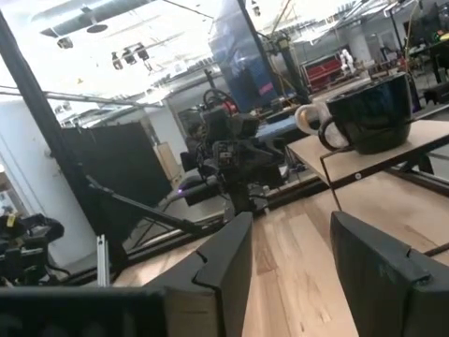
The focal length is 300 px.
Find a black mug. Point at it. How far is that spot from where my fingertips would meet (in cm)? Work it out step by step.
Where the fingertips would meet: at (292, 221), depth ≈ 10.9 cm
Black mug: at (370, 109), depth ≈ 39.0 cm
Forward = object depth − fingertip depth = 39.0 − 10.9 = 28.1 cm
Right of the fingertips ≈ 12.8 cm
Down from the fingertips ≈ -9.7 cm
Distance = √(forward² + right² + down²) = √(28.1² + 12.8² + (-9.7)²) = 32.4 cm
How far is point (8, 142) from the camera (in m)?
3.42
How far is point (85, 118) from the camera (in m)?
4.01
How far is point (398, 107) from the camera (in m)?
0.39
